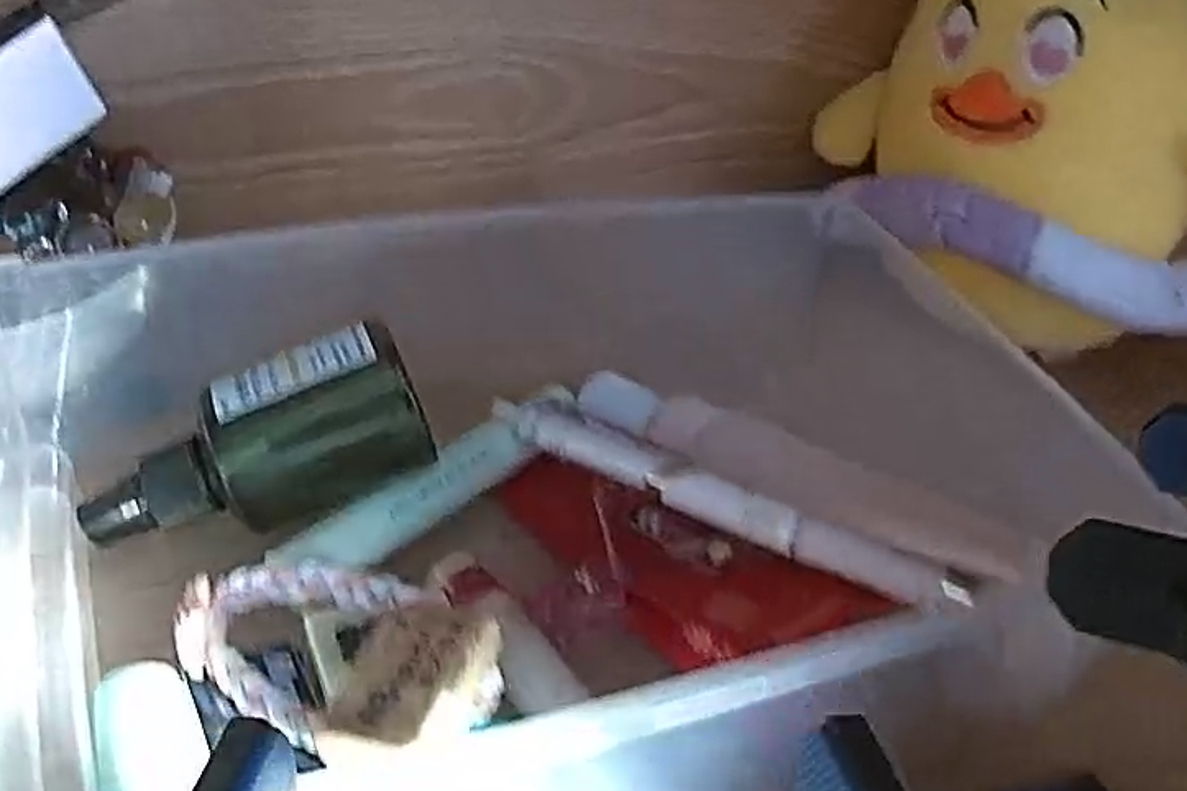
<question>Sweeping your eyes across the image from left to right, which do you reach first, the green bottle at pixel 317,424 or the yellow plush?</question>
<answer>the green bottle</answer>
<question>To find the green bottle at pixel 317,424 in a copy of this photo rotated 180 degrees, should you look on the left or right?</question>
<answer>right</answer>
